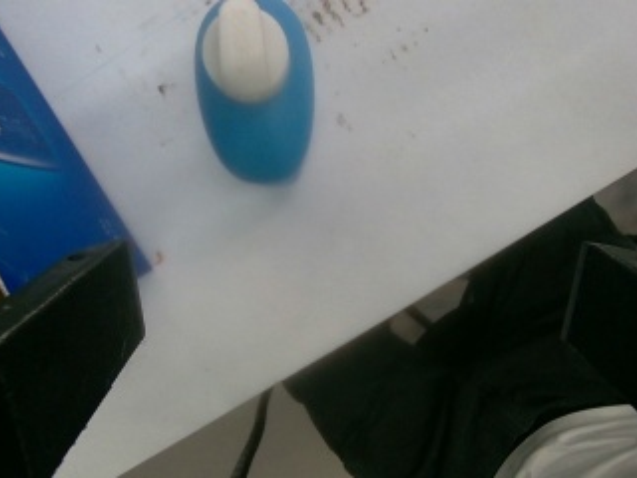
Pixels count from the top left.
Give the pixel coordinates of the bottle.

[255, 110]

how much further is the surface at [458, 431] than the surface at [279, 36] from the cam
Measure in millimetres.

325 mm.

Any white cap in view?

Yes.

Distance, the surface at [221, 409] to the surface at [544, 122]? Measure in millimetres.

366 mm.

